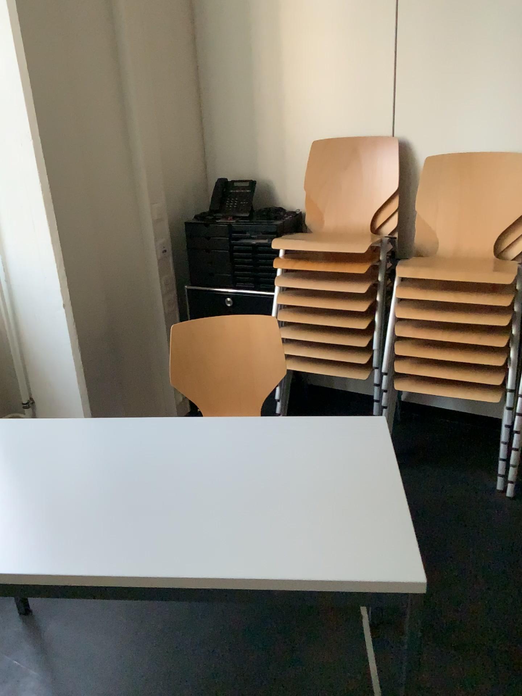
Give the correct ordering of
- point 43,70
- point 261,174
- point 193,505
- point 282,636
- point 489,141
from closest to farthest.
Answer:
point 193,505 → point 282,636 → point 43,70 → point 489,141 → point 261,174

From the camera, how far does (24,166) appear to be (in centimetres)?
224

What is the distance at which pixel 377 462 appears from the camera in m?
1.37

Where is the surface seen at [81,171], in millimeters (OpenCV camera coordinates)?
(-728, -690, 2359)

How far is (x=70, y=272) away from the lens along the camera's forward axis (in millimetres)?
2359

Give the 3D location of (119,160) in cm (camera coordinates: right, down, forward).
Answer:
(-62, -80, 256)

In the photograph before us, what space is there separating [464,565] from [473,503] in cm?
36

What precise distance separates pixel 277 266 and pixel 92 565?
5.08 ft

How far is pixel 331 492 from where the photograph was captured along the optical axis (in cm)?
128

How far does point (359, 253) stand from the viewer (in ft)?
7.71

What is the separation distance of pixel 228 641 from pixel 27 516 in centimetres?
86

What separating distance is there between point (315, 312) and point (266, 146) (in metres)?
0.93

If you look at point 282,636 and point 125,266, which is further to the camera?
point 125,266

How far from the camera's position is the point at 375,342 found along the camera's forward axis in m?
2.44

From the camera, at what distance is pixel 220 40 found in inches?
111

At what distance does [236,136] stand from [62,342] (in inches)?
53.7

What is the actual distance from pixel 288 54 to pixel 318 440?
6.53ft

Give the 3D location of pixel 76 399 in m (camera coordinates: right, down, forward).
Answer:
(-0.81, 0.26, 2.55)

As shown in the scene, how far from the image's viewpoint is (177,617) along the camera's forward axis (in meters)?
1.87

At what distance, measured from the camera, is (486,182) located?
2385mm

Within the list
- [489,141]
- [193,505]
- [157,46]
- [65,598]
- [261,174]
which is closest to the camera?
[193,505]

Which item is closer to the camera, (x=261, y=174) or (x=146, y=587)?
(x=146, y=587)

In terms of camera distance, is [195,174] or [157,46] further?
[195,174]
